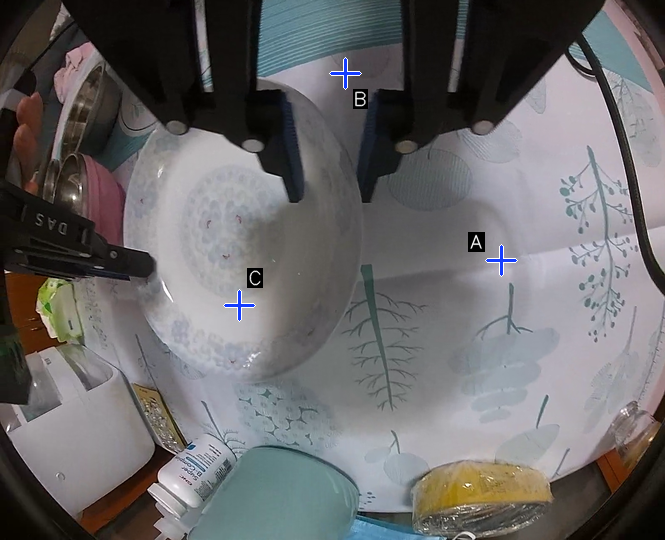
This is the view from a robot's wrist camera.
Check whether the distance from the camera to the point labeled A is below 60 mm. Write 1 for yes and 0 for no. 0
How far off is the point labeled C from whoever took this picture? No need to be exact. approx. 149 mm
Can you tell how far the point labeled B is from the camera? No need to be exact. approx. 117 mm
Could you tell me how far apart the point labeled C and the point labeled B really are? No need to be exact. approx. 153 mm
